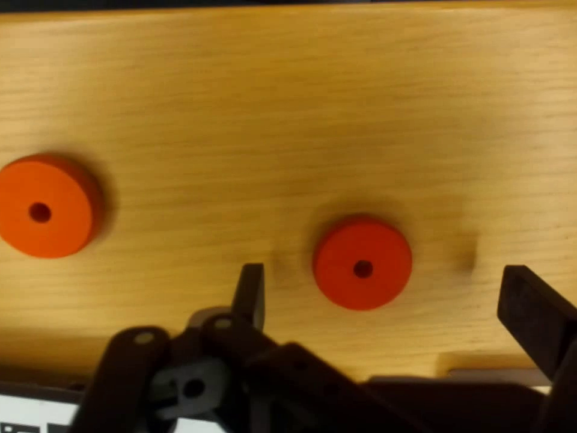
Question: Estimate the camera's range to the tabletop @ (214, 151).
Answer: 15.8 cm

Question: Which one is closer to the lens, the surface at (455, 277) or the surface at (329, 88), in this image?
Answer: The surface at (329, 88)

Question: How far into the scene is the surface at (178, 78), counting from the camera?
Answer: 15.0 cm

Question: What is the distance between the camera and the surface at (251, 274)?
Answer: 14.5 cm

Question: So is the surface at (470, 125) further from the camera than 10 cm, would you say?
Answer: Yep

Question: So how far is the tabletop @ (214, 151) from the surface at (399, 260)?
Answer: 7.8 cm

